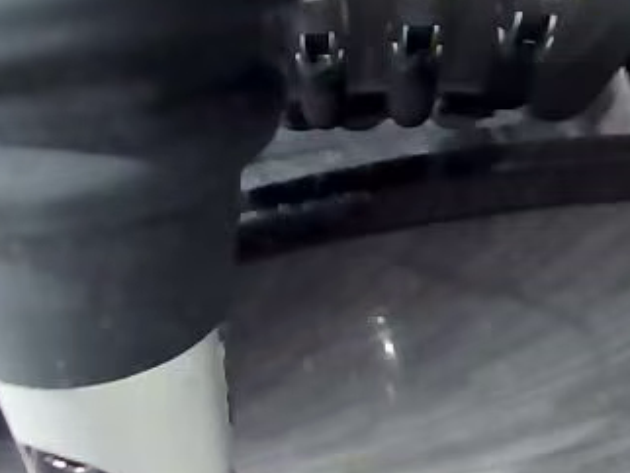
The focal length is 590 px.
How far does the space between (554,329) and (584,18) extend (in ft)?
0.284

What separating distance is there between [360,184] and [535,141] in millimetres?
32

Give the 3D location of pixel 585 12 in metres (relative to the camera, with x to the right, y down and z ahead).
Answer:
(0.044, -0.036, 0.094)

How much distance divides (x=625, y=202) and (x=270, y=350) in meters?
0.085

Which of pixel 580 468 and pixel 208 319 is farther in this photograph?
pixel 580 468

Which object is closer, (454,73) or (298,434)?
(454,73)

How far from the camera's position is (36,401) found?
0.066m

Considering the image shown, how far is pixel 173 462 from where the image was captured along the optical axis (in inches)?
2.99

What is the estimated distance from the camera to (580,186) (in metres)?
0.105

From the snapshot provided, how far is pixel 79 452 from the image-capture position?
0.235 ft

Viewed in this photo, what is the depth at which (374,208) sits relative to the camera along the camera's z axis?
10.2cm

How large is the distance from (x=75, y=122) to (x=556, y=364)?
0.164 metres

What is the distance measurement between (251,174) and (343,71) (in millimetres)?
23

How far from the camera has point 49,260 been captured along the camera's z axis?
0.055 meters

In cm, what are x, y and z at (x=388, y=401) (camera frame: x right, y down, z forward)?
(2.3, 5.2, 18.1)

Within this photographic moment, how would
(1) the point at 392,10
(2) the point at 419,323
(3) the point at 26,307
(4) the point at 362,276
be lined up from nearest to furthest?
(3) the point at 26,307, (1) the point at 392,10, (4) the point at 362,276, (2) the point at 419,323

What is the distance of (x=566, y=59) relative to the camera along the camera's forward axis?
0.319 ft

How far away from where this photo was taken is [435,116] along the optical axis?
104 mm

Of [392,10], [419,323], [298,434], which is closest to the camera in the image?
[392,10]

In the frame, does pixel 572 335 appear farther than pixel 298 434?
No

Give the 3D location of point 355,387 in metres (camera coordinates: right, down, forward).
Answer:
(0.012, 0.044, 0.168)

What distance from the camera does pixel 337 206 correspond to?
101mm

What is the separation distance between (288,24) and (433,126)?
0.034 m
